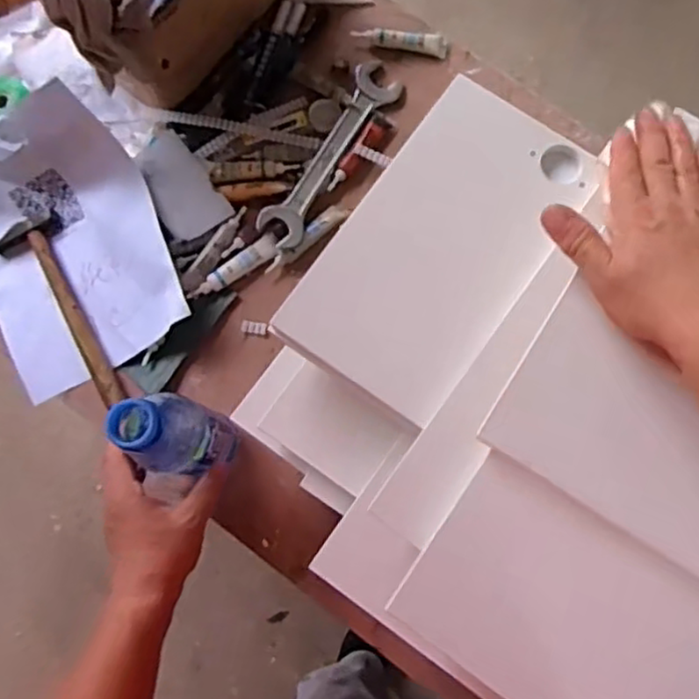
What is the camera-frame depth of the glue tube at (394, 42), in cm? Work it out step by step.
Edge pixels: (351, 32), (448, 50)
True span parallel to the image plane ≈ 11.6 cm
Span in the image = √((448 - 351)² + (50 - 32)²) = 99 px
Focal length ≈ 680 px
Depth = focal length · true span / span in the image = 680 · 11.6 / 99 = 79.7 cm
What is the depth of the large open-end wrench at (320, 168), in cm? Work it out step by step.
Edge pixels: (378, 60), (260, 231)
True span parallel to the image plane ≈ 23.1 cm
Span in the image = √((378 - 260)² + (231 - 60)²) = 208 px
Depth = focal length · true span / span in the image = 680 · 23.1 / 208 = 75.5 cm
